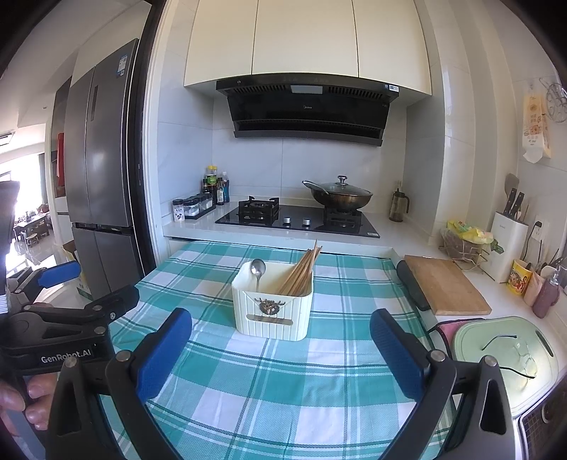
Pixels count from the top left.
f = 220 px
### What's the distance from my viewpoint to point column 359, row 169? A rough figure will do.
About 1235 mm.

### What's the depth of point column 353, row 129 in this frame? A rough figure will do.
About 1057 mm.

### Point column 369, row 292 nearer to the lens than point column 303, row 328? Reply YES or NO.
NO.

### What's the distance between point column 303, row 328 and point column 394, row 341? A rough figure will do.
About 374 mm.

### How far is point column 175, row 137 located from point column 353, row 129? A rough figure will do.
About 963 mm.

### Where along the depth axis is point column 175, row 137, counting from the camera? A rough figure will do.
About 917 mm.

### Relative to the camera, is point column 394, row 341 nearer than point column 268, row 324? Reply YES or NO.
YES.

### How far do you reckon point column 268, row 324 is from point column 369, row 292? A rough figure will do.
About 348 mm.

